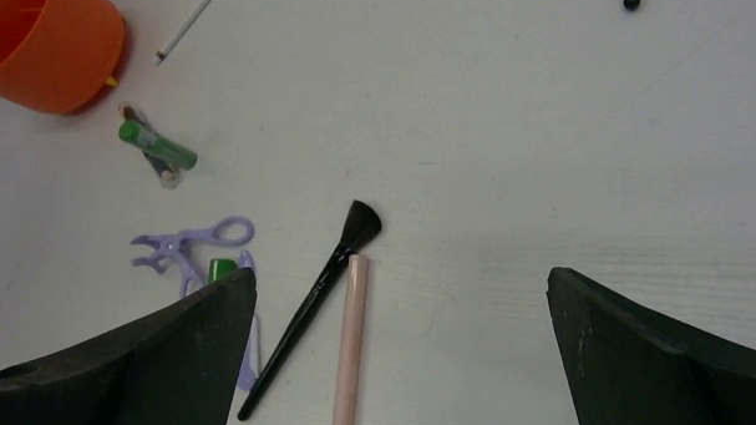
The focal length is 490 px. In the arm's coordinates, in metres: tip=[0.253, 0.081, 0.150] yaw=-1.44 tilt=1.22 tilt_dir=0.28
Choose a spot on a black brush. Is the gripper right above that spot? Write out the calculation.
Black brush: at (364, 224)
Going straight down, the gripper lands at: (507, 331)
Gap right in the image ≈ -0.092 m
Gap up in the image ≈ 0.076 m
Image right, in the arm's axes = (cos(yaw), sin(yaw)) = (cos(-1.44), sin(-1.44)) = (0.130, -0.991)
Image up, in the arm's axes = (-sin(yaw), cos(yaw)) = (0.991, 0.130)
Move = gap right · image right + gap up · image up = -0.092 · (0.130, -0.991) + 0.076 · (0.991, 0.130) = (0.063, 0.101) m
Goal = tip + move = (0.253, 0.081) + (0.063, 0.101) = (0.316, 0.182) m
Length of the move = √(0.063² + 0.101²) = 0.119 m
Lined up (within 0.02 m)? 0.119 ≥ 0.02, so no
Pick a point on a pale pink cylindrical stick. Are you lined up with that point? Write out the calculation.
Pale pink cylindrical stick: at (358, 263)
Going straight down, the gripper lands at: (507, 331)
Gap right in the image ≈ -0.096 m
Gap up in the image ≈ 0.049 m
Image right, in the arm's axes = (cos(yaw), sin(yaw)) = (cos(-1.44), sin(-1.44)) = (0.130, -0.991)
Image up, in the arm's axes = (-sin(yaw), cos(yaw)) = (0.991, 0.130)
Move = gap right · image right + gap up · image up = -0.096 · (0.130, -0.991) + 0.049 · (0.991, 0.130) = (0.036, 0.102) m
Goal = tip + move = (0.253, 0.081) + (0.036, 0.102) = (0.289, 0.183) m
Length of the move = √(0.036² + 0.102²) = 0.108 m
Lined up (within 0.02 m)? 0.108 ≥ 0.02, so no
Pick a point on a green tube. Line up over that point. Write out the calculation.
Green tube: at (133, 132)
Going straight down, the gripper lands at: (507, 331)
Gap right in the image ≈ -0.269 m
Gap up in the image ≈ 0.157 m
Image right, in the arm's axes = (cos(yaw), sin(yaw)) = (cos(-1.44), sin(-1.44)) = (0.130, -0.991)
Image up, in the arm's axes = (-sin(yaw), cos(yaw)) = (0.991, 0.130)
Move = gap right · image right + gap up · image up = -0.269 · (0.130, -0.991) + 0.157 · (0.991, 0.130) = (0.121, 0.287) m
Goal = tip + move = (0.253, 0.081) + (0.121, 0.287) = (0.374, 0.368) m
Length of the move = √(0.121² + 0.287²) = 0.311 m
Lined up to begin with (within 0.02 m)? 0.311 ≥ 0.02, so no
